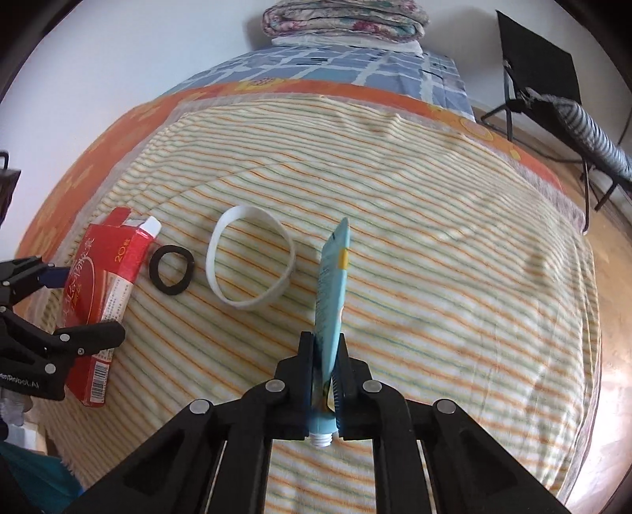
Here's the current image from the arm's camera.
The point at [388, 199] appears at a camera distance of 174mm.
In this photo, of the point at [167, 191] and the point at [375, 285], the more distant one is the point at [167, 191].
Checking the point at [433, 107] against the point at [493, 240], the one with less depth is the point at [493, 240].
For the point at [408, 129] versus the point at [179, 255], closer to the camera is the point at [179, 255].
